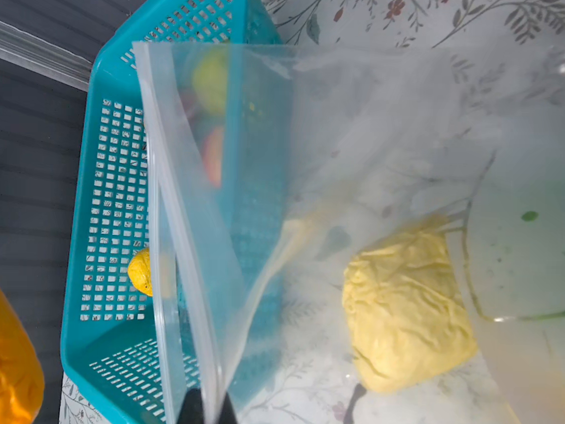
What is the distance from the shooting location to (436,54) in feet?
0.828

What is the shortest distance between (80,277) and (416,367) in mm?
337

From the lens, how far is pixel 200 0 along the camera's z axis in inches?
11.29

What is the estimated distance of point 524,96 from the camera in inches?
8.77

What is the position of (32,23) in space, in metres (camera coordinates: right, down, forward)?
(-0.470, -0.337, 0.552)

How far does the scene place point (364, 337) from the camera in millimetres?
177

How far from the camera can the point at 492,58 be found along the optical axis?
23.4 cm

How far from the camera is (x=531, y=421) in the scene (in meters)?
0.200

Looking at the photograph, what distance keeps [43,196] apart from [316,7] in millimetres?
606

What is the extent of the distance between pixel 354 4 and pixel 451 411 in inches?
11.03

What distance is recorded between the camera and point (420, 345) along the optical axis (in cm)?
17.5

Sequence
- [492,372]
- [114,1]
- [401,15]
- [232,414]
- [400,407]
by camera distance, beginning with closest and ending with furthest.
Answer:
[232,414], [492,372], [400,407], [401,15], [114,1]

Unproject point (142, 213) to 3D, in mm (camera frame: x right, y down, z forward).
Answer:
(-182, 2, 408)

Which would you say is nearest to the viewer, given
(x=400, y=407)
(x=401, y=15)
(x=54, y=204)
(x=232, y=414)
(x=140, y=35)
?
(x=232, y=414)

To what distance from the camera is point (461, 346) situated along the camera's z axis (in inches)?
7.14

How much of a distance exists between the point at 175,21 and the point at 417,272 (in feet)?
0.947

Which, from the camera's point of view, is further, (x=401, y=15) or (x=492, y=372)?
(x=401, y=15)

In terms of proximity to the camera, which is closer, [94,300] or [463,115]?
[463,115]

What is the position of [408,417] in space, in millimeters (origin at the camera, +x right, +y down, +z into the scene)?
(75, 121, 232)

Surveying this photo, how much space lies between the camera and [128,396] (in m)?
0.251

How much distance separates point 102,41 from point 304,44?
52.2 centimetres

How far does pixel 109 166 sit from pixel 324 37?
0.272 meters
